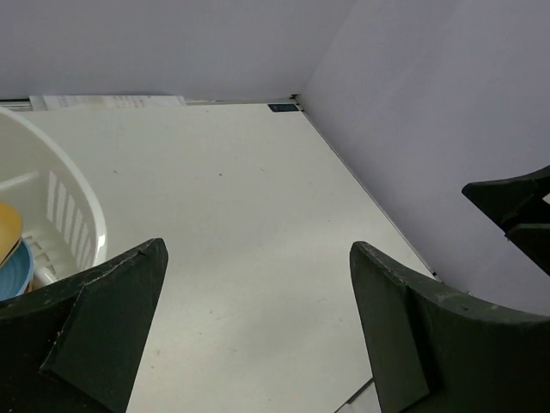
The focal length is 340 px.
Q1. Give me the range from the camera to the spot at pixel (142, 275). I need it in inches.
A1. Approx. 4.9 inches

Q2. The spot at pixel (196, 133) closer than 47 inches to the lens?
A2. Yes

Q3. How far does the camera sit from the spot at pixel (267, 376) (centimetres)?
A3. Approx. 51.2 centimetres

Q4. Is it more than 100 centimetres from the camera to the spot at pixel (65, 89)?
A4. No

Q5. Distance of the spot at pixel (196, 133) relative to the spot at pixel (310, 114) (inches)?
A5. Approx. 17.7 inches

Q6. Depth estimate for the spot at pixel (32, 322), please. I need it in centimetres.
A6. Approx. 6.8 centimetres

